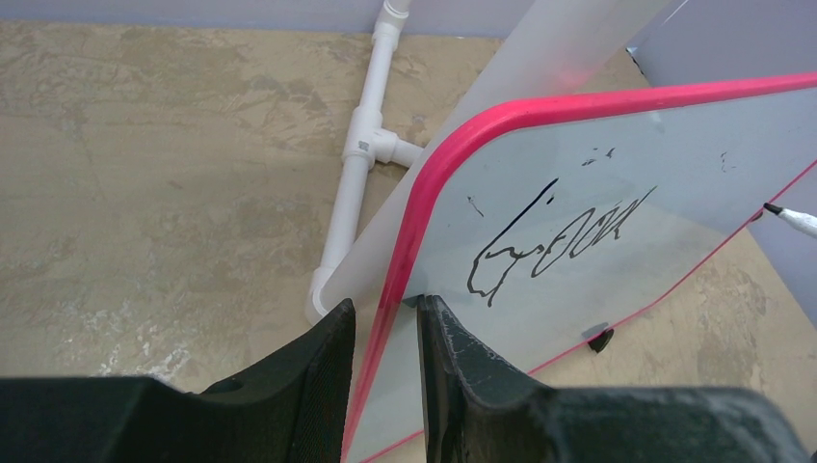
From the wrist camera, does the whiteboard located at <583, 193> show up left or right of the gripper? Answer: right
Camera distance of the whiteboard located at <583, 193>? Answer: about 153mm
